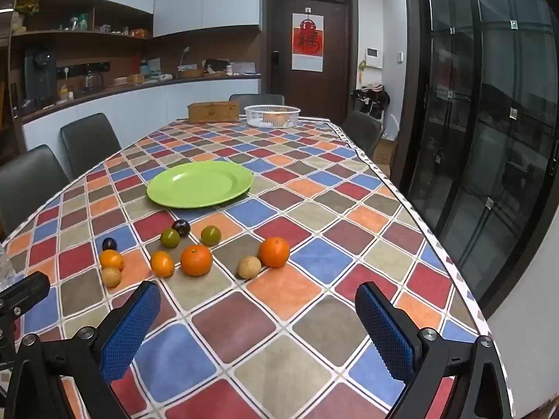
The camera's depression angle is 32 degrees.
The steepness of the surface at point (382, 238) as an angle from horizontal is 0 degrees.
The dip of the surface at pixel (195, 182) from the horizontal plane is 2 degrees.
